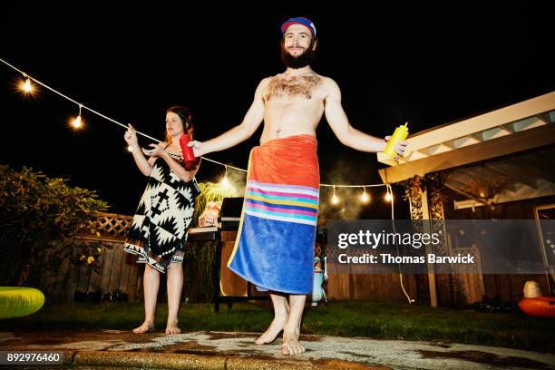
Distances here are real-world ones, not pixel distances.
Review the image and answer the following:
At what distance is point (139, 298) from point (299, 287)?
21.8ft

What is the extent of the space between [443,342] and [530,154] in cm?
634

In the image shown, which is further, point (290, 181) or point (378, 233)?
point (378, 233)

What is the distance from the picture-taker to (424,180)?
7.58 metres

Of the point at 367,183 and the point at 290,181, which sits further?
the point at 367,183

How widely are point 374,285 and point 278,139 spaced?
8.14m

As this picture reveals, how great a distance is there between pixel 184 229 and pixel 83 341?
39.0 inches

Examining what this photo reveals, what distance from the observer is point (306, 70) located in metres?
2.26

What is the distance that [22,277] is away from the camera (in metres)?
5.28

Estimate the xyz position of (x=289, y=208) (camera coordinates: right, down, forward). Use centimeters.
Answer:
(7, 14, 191)

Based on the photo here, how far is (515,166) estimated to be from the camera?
7648 mm

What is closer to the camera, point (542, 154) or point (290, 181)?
point (290, 181)

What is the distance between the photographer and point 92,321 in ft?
9.78

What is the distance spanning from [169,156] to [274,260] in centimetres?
112

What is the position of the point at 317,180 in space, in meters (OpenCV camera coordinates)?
(0.25, -0.03, 2.02)

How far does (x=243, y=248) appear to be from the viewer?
1.99 meters

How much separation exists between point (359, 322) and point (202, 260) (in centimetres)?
379

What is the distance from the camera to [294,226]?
190cm

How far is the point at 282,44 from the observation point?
2279 mm

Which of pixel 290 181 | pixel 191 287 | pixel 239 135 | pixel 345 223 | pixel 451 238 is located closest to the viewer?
pixel 290 181

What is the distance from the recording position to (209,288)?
607 cm

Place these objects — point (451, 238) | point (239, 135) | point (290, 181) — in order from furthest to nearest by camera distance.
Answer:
1. point (451, 238)
2. point (239, 135)
3. point (290, 181)

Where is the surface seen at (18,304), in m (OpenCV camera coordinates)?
(-2.29, 1.05, 2.83)
